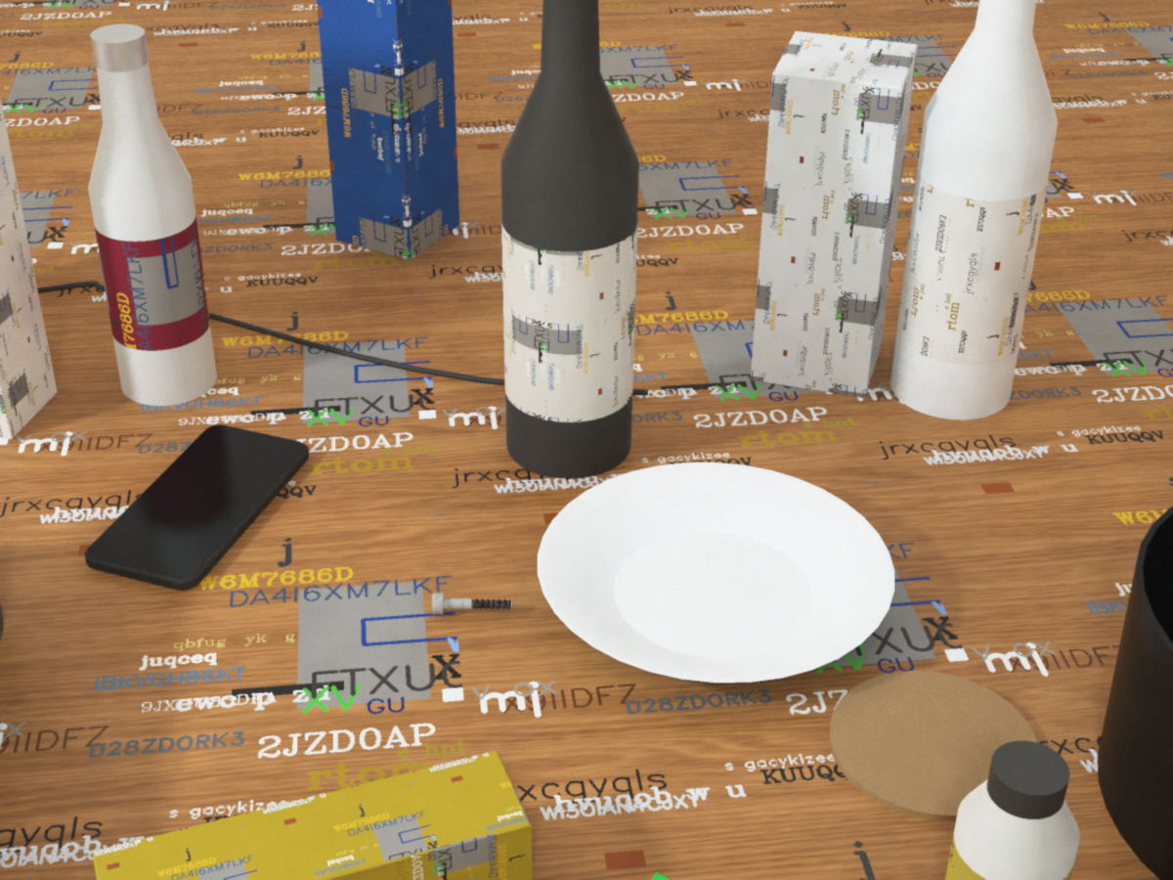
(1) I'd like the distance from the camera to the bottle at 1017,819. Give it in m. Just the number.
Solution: 0.662
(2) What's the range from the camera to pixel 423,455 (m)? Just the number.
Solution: 1.027
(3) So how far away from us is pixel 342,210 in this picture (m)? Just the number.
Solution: 1.242
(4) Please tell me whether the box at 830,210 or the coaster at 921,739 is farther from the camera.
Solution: box
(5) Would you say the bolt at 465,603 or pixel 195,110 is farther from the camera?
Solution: pixel 195,110
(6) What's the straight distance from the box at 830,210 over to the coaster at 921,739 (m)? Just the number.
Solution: 0.346
